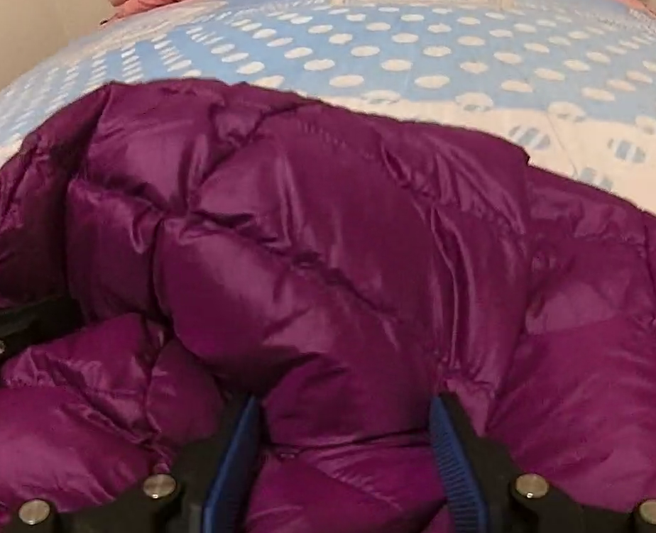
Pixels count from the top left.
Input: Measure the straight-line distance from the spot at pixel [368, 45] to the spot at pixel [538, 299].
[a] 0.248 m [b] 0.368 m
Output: b
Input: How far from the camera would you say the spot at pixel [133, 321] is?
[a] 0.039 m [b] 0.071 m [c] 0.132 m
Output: c
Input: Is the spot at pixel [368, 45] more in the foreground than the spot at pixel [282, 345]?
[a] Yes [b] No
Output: b
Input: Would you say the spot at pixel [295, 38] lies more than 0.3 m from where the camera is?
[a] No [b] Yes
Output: b
